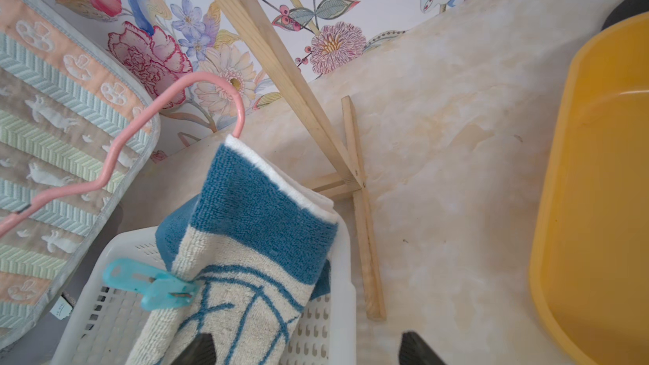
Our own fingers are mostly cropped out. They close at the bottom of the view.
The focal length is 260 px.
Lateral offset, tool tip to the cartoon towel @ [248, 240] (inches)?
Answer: 1.6 in to the left, more or less.
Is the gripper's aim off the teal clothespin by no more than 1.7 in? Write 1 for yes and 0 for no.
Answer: 0
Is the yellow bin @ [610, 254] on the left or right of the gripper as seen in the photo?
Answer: Right, as far as I can tell.
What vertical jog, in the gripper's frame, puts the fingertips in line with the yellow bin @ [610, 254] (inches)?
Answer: It's 1.1 in down.
